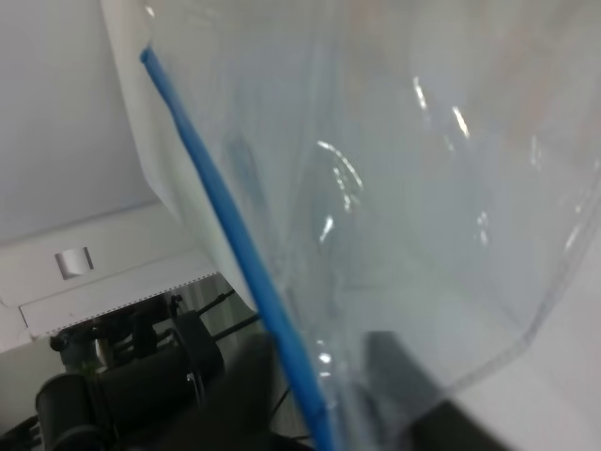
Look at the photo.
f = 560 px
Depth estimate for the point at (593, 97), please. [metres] around 0.167 metres
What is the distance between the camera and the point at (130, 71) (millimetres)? around 716 millimetres
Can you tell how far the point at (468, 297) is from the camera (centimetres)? around 24.3 centimetres
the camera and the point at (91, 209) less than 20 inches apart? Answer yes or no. no
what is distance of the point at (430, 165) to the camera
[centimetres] around 24.8 centimetres
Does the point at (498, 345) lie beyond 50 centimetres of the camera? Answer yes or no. no
